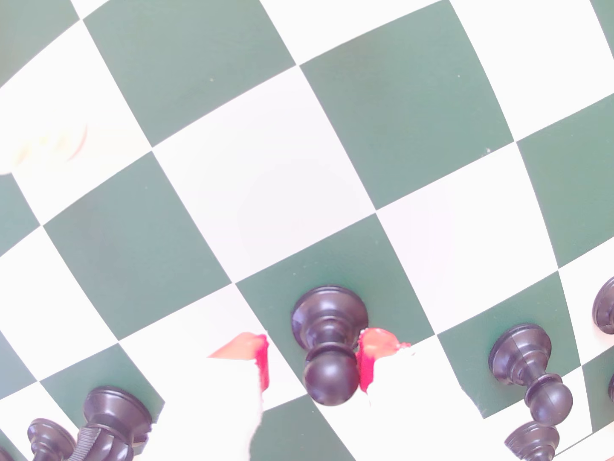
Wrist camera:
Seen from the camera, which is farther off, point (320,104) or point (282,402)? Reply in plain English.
Point (282,402) is deeper.
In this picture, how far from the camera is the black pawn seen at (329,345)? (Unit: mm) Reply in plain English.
The depth is 108 millimetres.
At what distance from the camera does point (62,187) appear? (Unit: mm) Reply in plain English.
Roughly 116 millimetres.
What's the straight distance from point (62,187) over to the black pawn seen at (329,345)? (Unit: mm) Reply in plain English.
I get 74 millimetres.
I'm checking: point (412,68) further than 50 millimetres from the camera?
Yes.
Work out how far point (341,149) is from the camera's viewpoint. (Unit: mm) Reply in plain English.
The camera is 114 millimetres from point (341,149).
